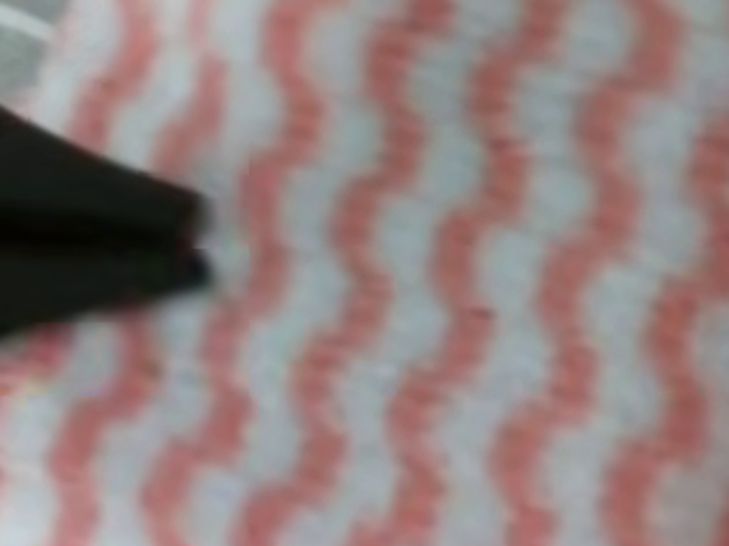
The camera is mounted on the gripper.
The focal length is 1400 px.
(1) distance pixel x=21, y=491 and the towel at pixel x=536, y=238
Solution: 8.4cm
(2) Estimate how far pixel x=344, y=111 lies from pixel x=167, y=335 in the physical scene.
Solution: 4.1cm
(3) Give me the range from the camera to pixel x=167, y=335.
Solution: 20.3cm
(4) how far is it pixel x=361, y=337 to pixel x=298, y=199
Solution: 2.2cm
